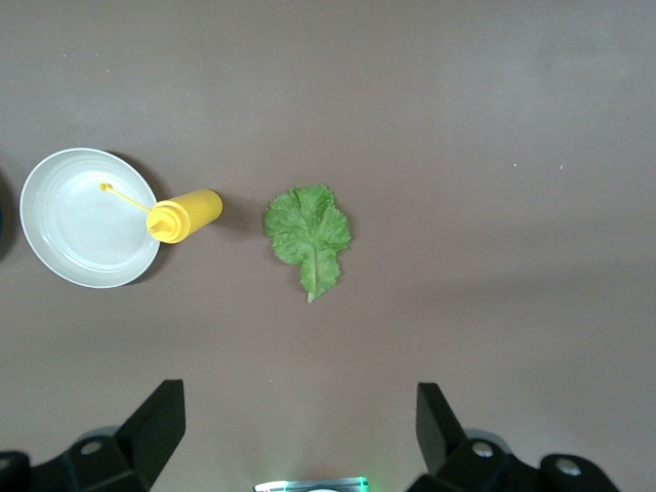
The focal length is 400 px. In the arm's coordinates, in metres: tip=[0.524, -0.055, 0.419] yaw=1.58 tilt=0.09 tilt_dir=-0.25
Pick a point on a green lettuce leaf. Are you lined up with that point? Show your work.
Green lettuce leaf: pixel (308, 234)
Where the gripper would land: (326, 232)
Offset right in the picture ≈ -0.026 m
Offset up in the picture ≈ -0.002 m
Picture right, in the arm's axes = (cos(yaw), sin(yaw)) = (cos(1.58), sin(1.58)) = (-0.009, 1.000)
Picture up, in the arm's axes = (-sin(yaw), cos(yaw)) = (-1.000, -0.009)
Move = offset right × picture right + offset up × picture up = -0.026 × (-0.009, 1.000) + (-0.002) × (-1.000, -0.009) = (0.002, -0.026) m
Target = tip + move = (0.524, -0.055) + (0.002, -0.026) = (0.526, -0.081) m
Distance to move = √(0.002² + (-0.026)²) = 0.026 m
Lined up (within 0.02 m)? 0.026 ≥ 0.02, so no
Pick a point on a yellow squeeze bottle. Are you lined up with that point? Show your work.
Yellow squeeze bottle: pixel (183, 216)
Where the gripper would land: (326, 232)
Offset right in the picture ≈ -0.152 m
Offset up in the picture ≈ 0.040 m
Picture right, in the arm's axes = (cos(yaw), sin(yaw)) = (cos(1.58), sin(1.58)) = (-0.009, 1.000)
Picture up, in the arm's axes = (-sin(yaw), cos(yaw)) = (-1.000, -0.009)
Move = offset right × picture right + offset up × picture up = -0.152 × (-0.009, 1.000) + 0.040 × (-1.000, -0.009) = (-0.039, -0.152) m
Target = tip + move = (0.524, -0.055) + (-0.039, -0.152) = (0.485, -0.207) m
Distance to move = √((-0.039)² + (-0.152)²) = 0.157 m
Lined up (within 0.02 m)? 0.157 ≥ 0.02, so no
